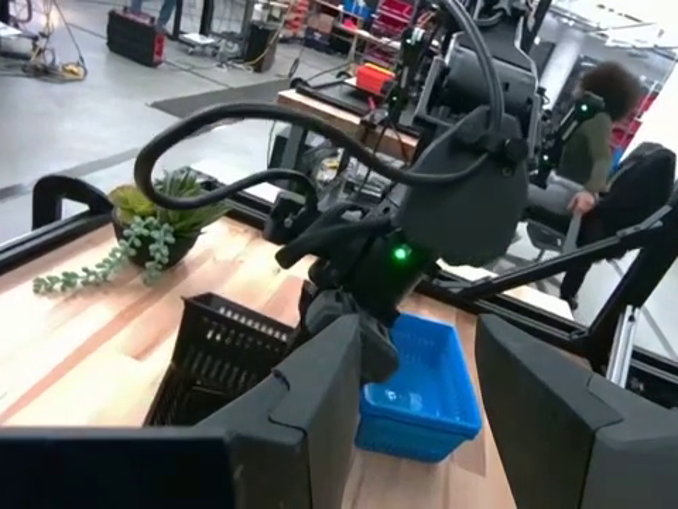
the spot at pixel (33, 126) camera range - 2.71 m
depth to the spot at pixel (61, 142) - 2.63 m
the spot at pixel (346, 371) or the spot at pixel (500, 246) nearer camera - The spot at pixel (346, 371)
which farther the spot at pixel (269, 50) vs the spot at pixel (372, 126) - The spot at pixel (269, 50)
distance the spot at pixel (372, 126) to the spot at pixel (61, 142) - 1.91 m
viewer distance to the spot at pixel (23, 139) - 2.55 m
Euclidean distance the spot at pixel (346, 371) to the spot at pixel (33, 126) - 3.21 m
